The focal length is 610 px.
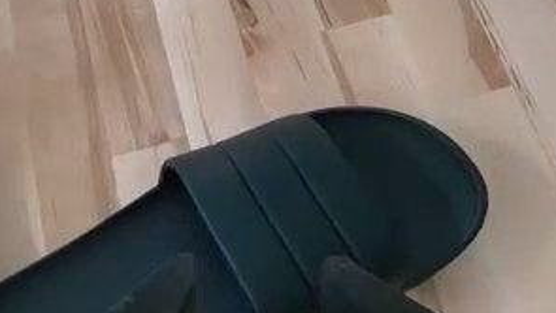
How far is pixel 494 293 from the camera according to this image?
306 millimetres

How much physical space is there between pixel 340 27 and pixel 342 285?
28.8 centimetres

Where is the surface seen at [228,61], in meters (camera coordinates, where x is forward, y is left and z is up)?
(0.356, 0.030, 0.055)

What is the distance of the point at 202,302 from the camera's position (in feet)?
0.90

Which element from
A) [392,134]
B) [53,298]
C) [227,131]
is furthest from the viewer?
[227,131]

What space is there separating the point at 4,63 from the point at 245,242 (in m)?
0.21

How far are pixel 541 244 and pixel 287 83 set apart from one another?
0.15m

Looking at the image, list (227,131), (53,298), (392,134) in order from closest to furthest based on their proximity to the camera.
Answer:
1. (53,298)
2. (392,134)
3. (227,131)

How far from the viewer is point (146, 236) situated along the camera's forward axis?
0.29m

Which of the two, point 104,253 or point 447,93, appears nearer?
point 104,253

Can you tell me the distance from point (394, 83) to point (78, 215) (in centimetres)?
18.9

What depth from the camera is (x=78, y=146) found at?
13.23 inches

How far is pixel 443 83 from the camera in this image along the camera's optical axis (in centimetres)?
34.9

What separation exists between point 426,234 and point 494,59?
123 mm

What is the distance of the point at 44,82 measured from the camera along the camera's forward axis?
1.157ft

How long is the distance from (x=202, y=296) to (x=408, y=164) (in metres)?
0.12

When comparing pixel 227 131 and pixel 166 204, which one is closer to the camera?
pixel 166 204

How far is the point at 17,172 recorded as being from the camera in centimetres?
33.0

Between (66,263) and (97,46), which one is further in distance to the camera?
(97,46)

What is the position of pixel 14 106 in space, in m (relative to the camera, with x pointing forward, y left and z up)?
(0.346, 0.156, 0.030)

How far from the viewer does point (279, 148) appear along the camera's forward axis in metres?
0.28

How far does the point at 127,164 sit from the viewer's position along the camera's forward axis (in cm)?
33.2

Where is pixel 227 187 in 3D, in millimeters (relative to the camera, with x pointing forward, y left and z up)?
(259, 22, -13)
